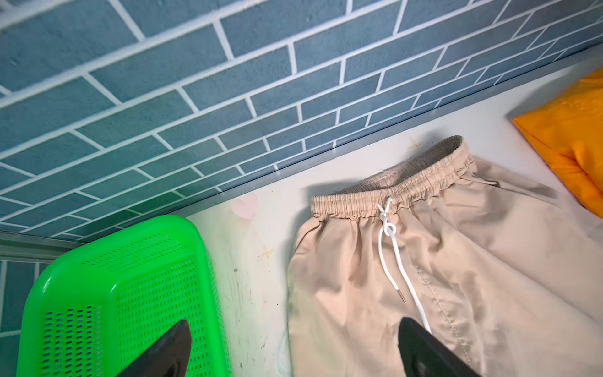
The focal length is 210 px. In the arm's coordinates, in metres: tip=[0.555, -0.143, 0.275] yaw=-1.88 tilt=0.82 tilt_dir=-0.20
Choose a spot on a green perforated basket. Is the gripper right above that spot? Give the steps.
Green perforated basket: at (111, 295)
Where the gripper would land: (310, 296)
Error right in the picture: about -0.354 m
Error up in the picture: about 0.004 m
Picture right, in the arm's axes = (cos(yaw), sin(yaw)) = (cos(-1.88), sin(-1.88)) = (-0.304, -0.953)
Picture up, in the arm's axes = (-sin(yaw), cos(yaw)) = (0.953, -0.304)
Move = error right * picture right + error up * picture up = -0.354 * (-0.304, -0.953) + 0.004 * (0.953, -0.304) = (0.111, 0.336) m
Target = tip + move = (0.555, -0.143) + (0.111, 0.336) = (0.666, 0.193) m
Length of the move = sqrt(0.111^2 + 0.336^2) = 0.354 m
Lined up (within 0.02 m)? 0.354 >= 0.02, so no
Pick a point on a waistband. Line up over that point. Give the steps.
Waistband: at (415, 179)
Where the gripper would land: (310, 296)
Error right in the picture: about 0.187 m
Error up in the picture: about 0.172 m
Picture right, in the arm's axes = (cos(yaw), sin(yaw)) = (cos(-1.88), sin(-1.88)) = (-0.304, -0.953)
Picture up, in the arm's axes = (-sin(yaw), cos(yaw)) = (0.953, -0.304)
Move = error right * picture right + error up * picture up = 0.187 * (-0.304, -0.953) + 0.172 * (0.953, -0.304) = (0.107, -0.230) m
Target = tip + move = (0.555, -0.143) + (0.107, -0.230) = (0.662, -0.373) m
Length of the move = sqrt(0.107^2 + (-0.230)^2) = 0.254 m
Lined up before moving (within 0.02 m)? 0.254 >= 0.02, so no
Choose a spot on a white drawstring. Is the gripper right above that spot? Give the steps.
White drawstring: at (388, 224)
Where the gripper would land: (310, 296)
Error right in the picture: about 0.135 m
Error up in the picture: about 0.104 m
Picture right, in the arm's axes = (cos(yaw), sin(yaw)) = (cos(-1.88), sin(-1.88)) = (-0.304, -0.953)
Picture up, in the arm's axes = (-sin(yaw), cos(yaw)) = (0.953, -0.304)
Move = error right * picture right + error up * picture up = 0.135 * (-0.304, -0.953) + 0.104 * (0.953, -0.304) = (0.058, -0.160) m
Target = tip + move = (0.555, -0.143) + (0.058, -0.160) = (0.613, -0.303) m
Length of the move = sqrt(0.058^2 + (-0.160)^2) = 0.170 m
Lined up (within 0.02 m)? 0.170 >= 0.02, so no
